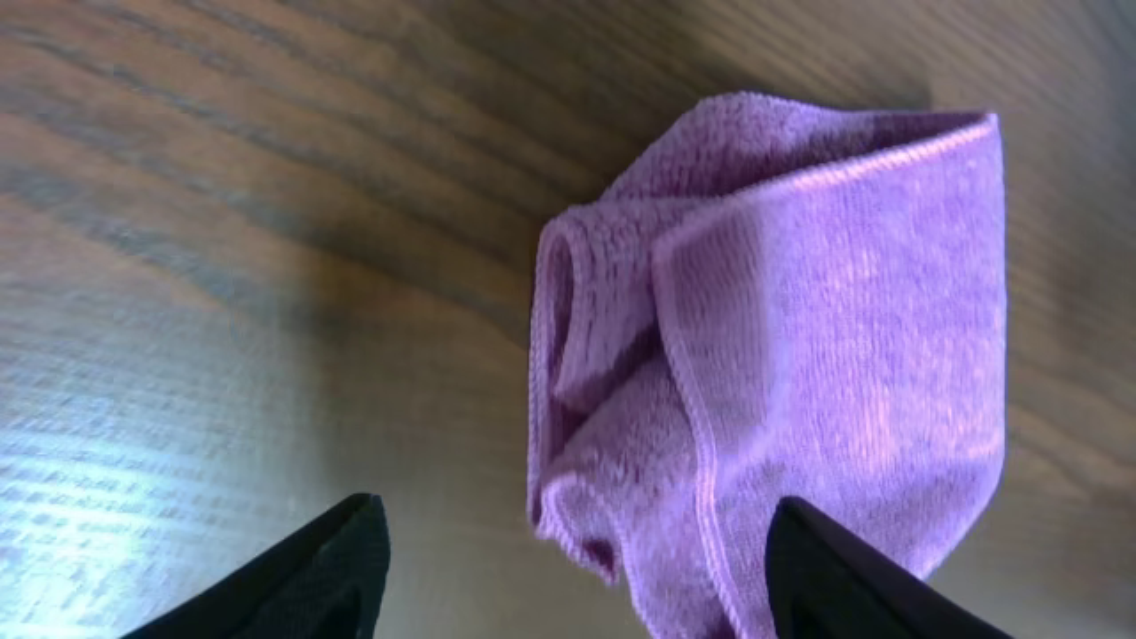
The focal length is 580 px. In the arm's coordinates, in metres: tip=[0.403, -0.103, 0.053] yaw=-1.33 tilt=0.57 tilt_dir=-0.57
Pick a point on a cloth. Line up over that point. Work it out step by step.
Cloth: at (767, 357)
Where the gripper would land: (466, 430)
Gap right in the image ≈ 0.068 m
Gap up in the image ≈ 0.021 m
Image right, in the arm's axes = (cos(yaw), sin(yaw)) = (cos(-1.33), sin(-1.33)) = (0.238, -0.971)
Image up, in the arm's axes = (-sin(yaw), cos(yaw)) = (0.971, 0.238)
Move = gap right × image right + gap up × image up = 0.068 × (0.238, -0.971) + 0.021 × (0.971, 0.238) = (0.037, -0.061) m
New position = tip + move = (0.403, -0.103) + (0.037, -0.061) = (0.440, -0.164) m
Length of the move = √(0.037² + (-0.061)²) = 0.071 m
Lined up already (within 0.02 m)? 0.071 ≥ 0.02, so no
